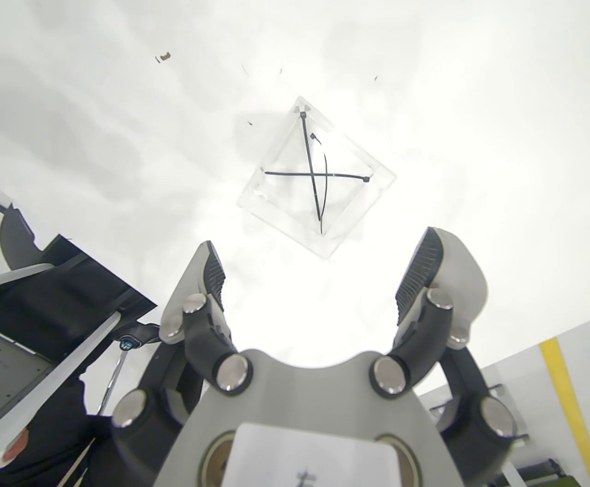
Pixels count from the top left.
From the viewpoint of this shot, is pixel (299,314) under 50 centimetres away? Yes
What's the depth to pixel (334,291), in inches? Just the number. 9.9
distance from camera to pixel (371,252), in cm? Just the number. 22.9
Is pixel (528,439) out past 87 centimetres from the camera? Yes
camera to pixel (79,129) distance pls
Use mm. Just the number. 180
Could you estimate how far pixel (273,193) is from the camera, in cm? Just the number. 20.3
